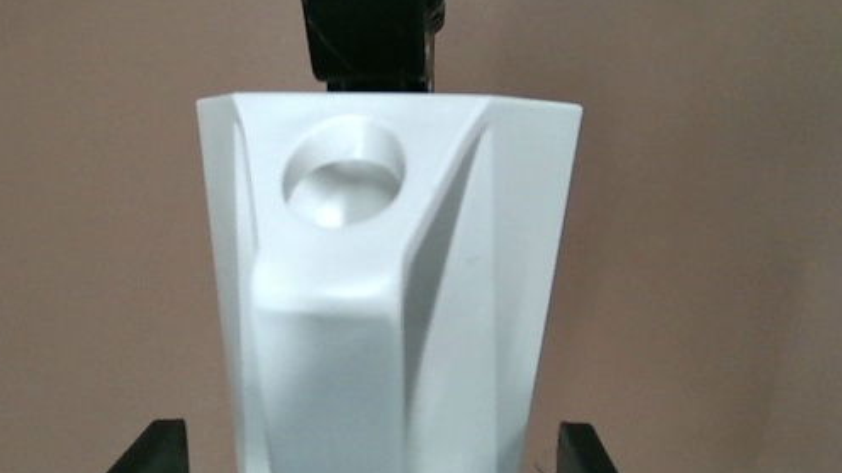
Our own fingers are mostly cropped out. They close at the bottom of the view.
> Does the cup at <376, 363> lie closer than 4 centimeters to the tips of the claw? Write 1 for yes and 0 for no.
0
